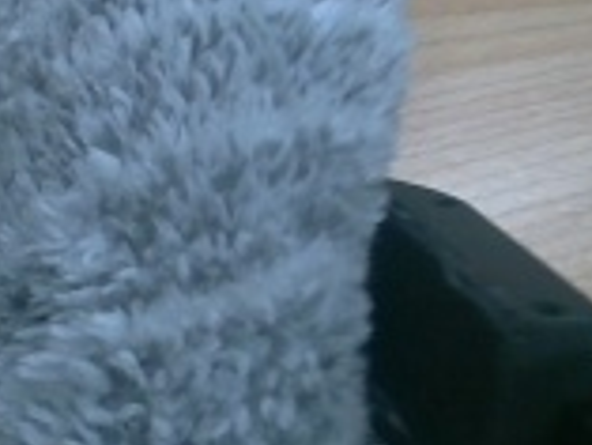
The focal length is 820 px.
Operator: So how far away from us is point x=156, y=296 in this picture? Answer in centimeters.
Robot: 7.5
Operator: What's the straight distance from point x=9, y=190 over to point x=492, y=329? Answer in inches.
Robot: 1.9
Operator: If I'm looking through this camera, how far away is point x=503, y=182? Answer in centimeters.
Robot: 14.8
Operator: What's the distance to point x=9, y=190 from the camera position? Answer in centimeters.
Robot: 7.9
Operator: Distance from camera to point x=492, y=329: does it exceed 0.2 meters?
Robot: no
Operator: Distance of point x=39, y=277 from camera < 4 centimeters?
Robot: no
